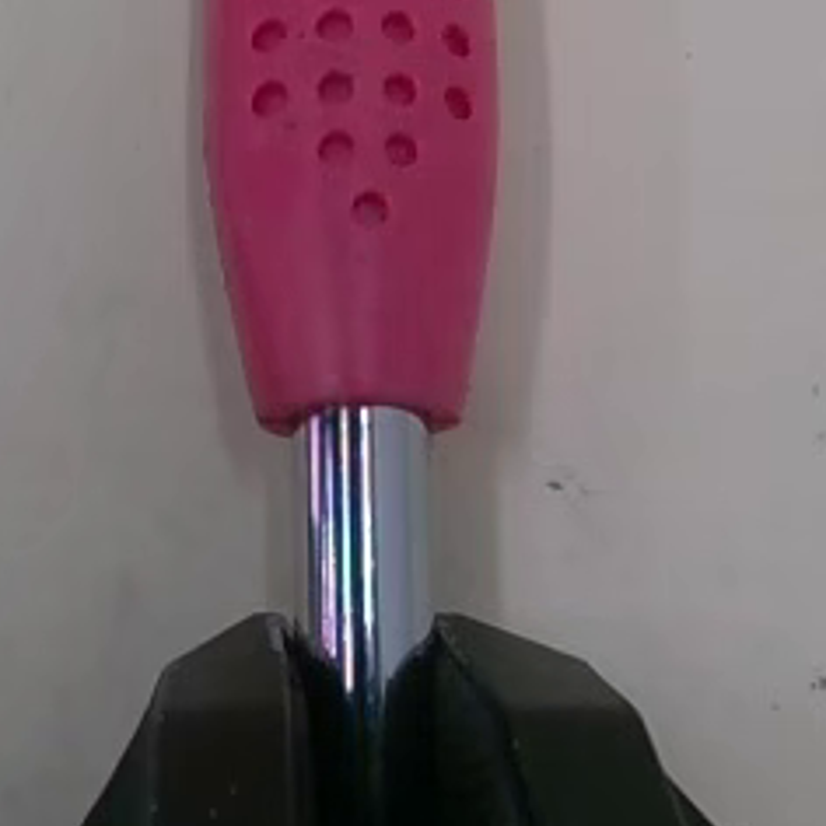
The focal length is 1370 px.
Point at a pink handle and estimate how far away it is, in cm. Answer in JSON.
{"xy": [348, 15], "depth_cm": 10.1}
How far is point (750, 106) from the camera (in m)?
0.11
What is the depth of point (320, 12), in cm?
10.0
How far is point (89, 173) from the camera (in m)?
0.12
